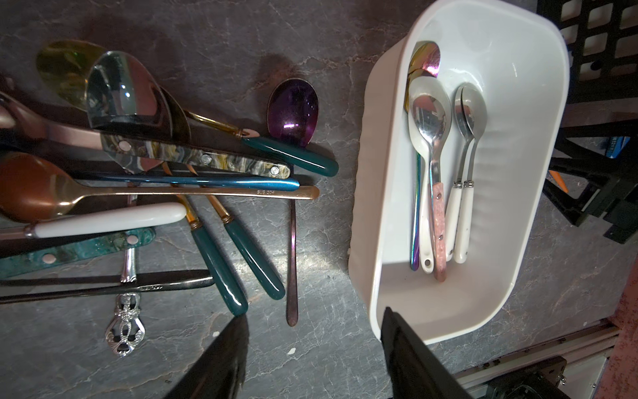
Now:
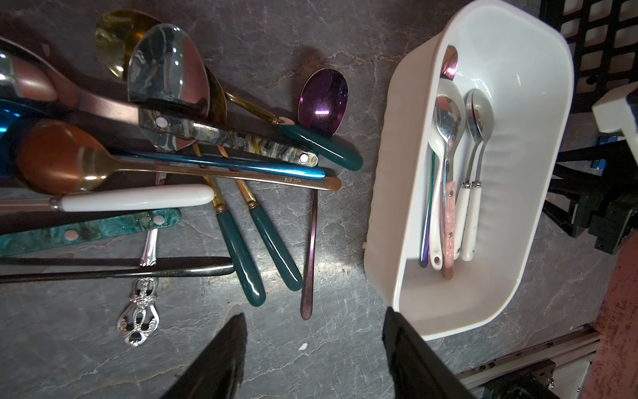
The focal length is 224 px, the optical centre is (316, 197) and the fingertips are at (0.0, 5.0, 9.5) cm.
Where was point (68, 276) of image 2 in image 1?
[53, 296]
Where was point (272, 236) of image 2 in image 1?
[249, 248]
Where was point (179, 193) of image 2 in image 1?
[150, 213]
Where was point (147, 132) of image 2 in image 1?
[113, 156]
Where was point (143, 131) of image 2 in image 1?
[109, 155]
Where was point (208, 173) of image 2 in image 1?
[179, 191]
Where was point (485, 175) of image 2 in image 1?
[478, 174]
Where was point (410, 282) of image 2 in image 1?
[401, 286]
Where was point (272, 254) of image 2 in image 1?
[251, 266]
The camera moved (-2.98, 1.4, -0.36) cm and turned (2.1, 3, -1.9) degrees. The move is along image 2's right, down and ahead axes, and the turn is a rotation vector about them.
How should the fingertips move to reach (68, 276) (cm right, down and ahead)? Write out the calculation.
Match in image 1: (53, 296)
Lens distortion: small
Corrected for the turn = (53, 296) rotated by (-2.1, -3, 1.9) degrees = (15, 303)
Disparity in x = 15 - 68 = -53 px
Pixels from centre = 15 - 316 = -301 px
Depth = (focal length × move right - pixels from centre × move ahead) / disparity = (224 × (-2.98) - (-301) × (-0.36)) / (-53) = (-667.52 - 108.36) / (-53) = -775.88 / (-53) = 14.6 cm
Right of the camera ≈ -16.3 cm
Down from the camera ≈ 4.8 cm
Offset = (right, down, depth) - fingertips = (-16.3, 4.8, 14.6) - (0.0, 5.0, 9.5) = (-16.3, -0.2, 5.1) cm
Between the fingers? no
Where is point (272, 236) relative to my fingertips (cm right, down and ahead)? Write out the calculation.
Match in image 1: (249, 248)
Lens distortion: small
Corrected for the turn = (249, 248) rotated by (-2.1, -3, 1.9) degrees = (233, 255)
Disparity in x = 233 - 272 = -39 px
Pixels from centre = 233 - 316 = -83 px
Depth = (focal length × move right - pixels from centre × move ahead) / disparity = (224 × (-2.98) - (-83) × (-0.36)) / (-39) = (-667.52 - 29.88) / (-39) = -697.4 / (-39) = 17.9 cm
Right of the camera ≈ -3.6 cm
Down from the camera ≈ 2.9 cm
Offset = (right, down, depth) - fingertips = (-3.6, 2.9, 17.9) - (0.0, 5.0, 9.5) = (-3.6, -2.1, 8.4) cm
Between the fingers? no
